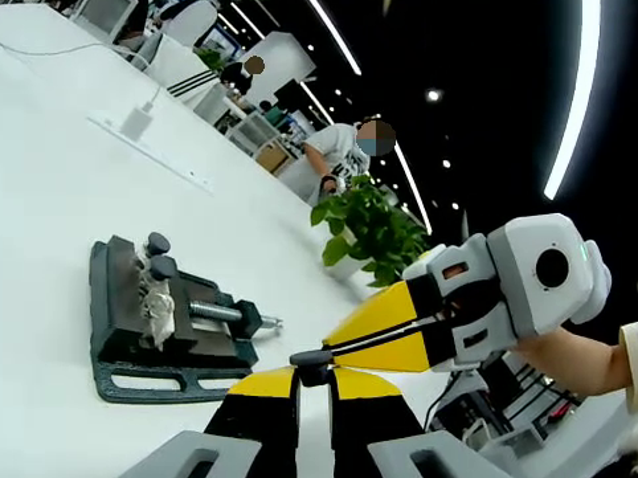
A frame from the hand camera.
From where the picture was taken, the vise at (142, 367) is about 147 mm away.
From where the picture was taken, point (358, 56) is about 4177 mm away.
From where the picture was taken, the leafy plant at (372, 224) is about 745 mm away.
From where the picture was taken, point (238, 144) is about 3003 mm away.
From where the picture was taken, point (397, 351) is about 120 mm away.
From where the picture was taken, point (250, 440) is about 58 mm away.
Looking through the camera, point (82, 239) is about 176 mm away.
